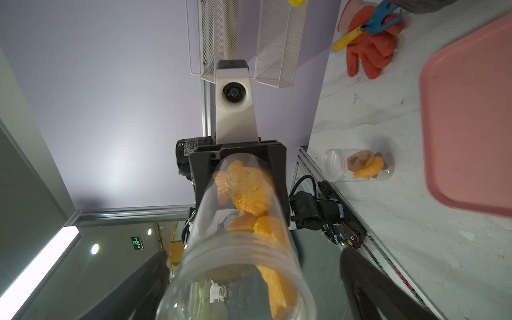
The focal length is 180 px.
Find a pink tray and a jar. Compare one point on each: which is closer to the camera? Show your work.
Pink tray: pixel (450, 106), depth ≈ 26.7 cm
Jar: pixel (347, 164), depth ≈ 35.5 cm
Comparison: 26.7 < 35.5
Closer to the camera: pink tray
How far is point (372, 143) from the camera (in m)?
0.412
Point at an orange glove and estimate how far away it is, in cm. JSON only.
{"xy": [374, 48], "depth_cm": 38.2}
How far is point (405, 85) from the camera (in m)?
0.335
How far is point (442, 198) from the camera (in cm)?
27.4
